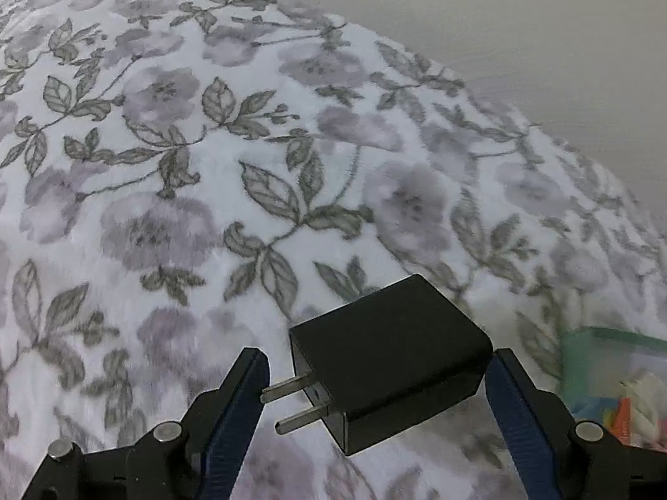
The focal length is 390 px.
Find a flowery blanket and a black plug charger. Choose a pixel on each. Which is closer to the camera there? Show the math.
Flowery blanket: pixel (130, 169), depth ≈ 22.3 cm
Black plug charger: pixel (398, 355), depth ≈ 11.2 cm
Depths: 11.2 < 22.3
Answer: black plug charger
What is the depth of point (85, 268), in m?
0.188
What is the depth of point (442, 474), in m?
0.206
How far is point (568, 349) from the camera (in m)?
0.261
